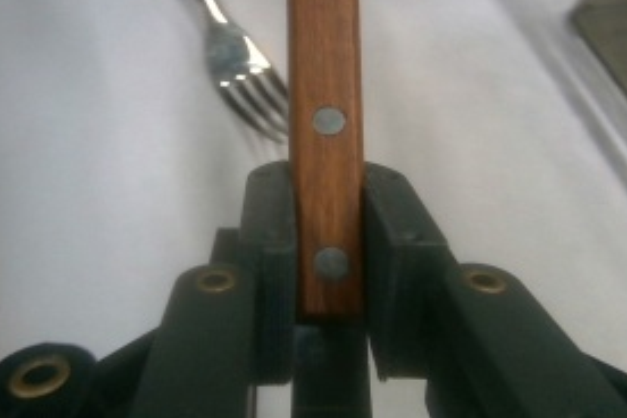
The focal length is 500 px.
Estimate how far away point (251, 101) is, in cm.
18.3
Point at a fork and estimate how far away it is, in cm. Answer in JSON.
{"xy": [251, 87], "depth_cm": 18.6}
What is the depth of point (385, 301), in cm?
7.0
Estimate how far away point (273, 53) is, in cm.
19.6
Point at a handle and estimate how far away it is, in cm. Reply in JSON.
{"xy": [316, 53], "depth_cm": 8.3}
